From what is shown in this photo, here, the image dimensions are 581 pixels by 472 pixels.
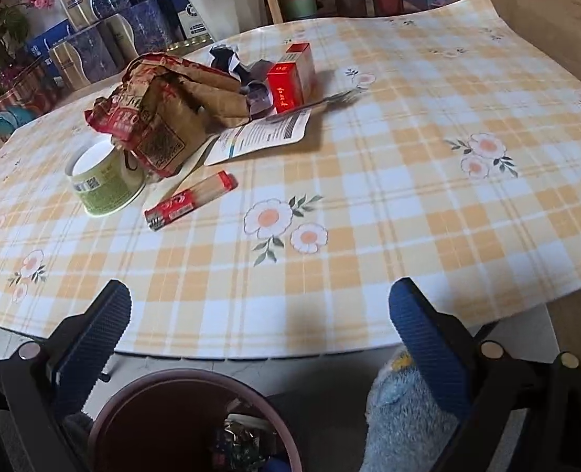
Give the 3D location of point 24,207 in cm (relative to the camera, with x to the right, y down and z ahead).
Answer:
(-37.7, -2.7, 34.6)

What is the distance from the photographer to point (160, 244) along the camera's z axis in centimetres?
25.7

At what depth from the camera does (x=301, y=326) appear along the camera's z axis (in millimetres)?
195

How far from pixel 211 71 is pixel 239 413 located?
20.10 inches

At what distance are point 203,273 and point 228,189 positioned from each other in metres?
0.086

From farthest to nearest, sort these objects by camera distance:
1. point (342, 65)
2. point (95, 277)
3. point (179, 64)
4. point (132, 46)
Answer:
point (132, 46), point (342, 65), point (179, 64), point (95, 277)

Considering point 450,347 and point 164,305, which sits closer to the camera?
point 450,347

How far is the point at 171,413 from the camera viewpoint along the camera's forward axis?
1.308 feet

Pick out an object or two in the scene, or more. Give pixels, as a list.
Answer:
- blue slipper (402, 434)

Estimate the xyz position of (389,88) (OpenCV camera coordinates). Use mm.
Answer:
(120, -168, 339)

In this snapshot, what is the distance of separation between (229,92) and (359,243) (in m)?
0.208

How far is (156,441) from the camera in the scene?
0.381 metres

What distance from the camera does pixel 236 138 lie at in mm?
309

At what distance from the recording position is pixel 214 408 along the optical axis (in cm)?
46.8

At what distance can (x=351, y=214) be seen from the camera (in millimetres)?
241

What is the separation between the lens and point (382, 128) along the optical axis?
0.297 meters

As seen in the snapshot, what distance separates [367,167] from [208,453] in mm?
531

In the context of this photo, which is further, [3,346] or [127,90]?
[3,346]
